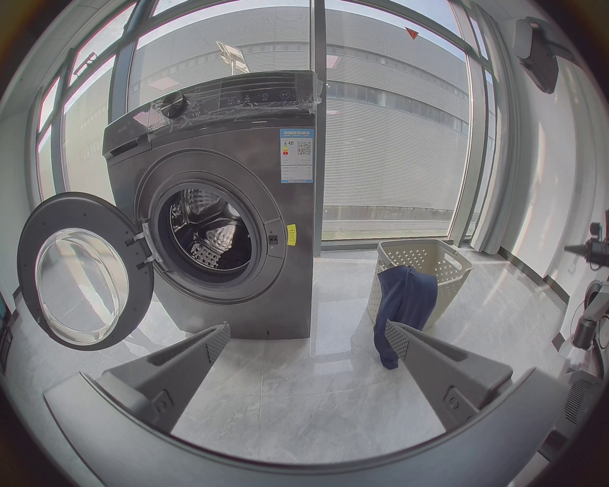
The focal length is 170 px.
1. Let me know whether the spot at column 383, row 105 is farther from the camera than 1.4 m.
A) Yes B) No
B)
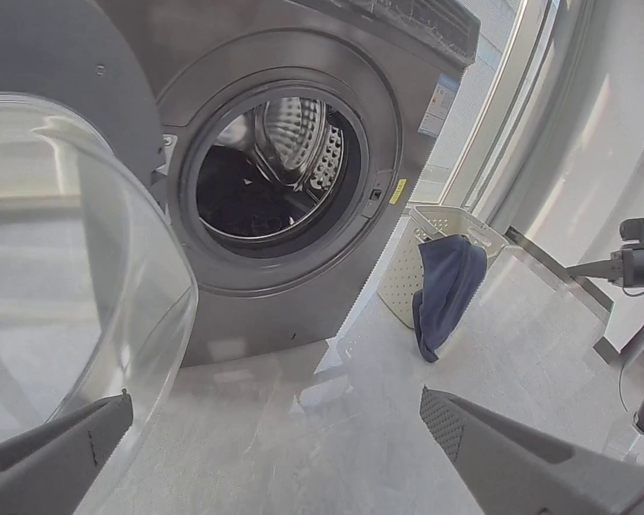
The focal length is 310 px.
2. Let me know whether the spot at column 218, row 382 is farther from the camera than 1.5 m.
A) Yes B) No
B)
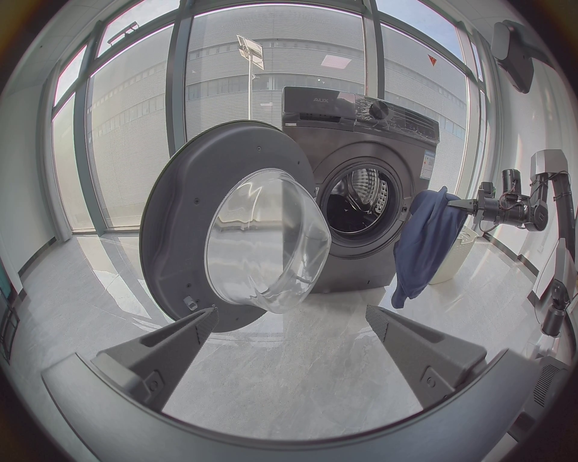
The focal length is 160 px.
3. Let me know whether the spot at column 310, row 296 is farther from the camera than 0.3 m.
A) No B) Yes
B)
